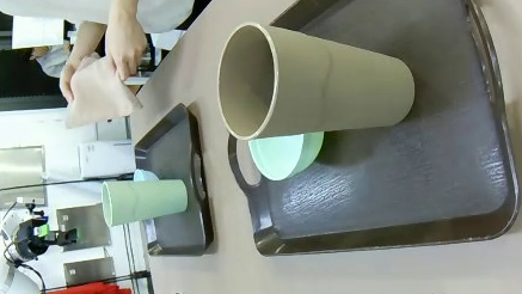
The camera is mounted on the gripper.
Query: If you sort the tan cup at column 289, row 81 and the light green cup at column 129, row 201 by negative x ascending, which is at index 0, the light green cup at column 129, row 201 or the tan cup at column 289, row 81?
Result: the tan cup
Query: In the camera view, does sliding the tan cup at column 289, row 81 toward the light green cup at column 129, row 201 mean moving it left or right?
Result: left
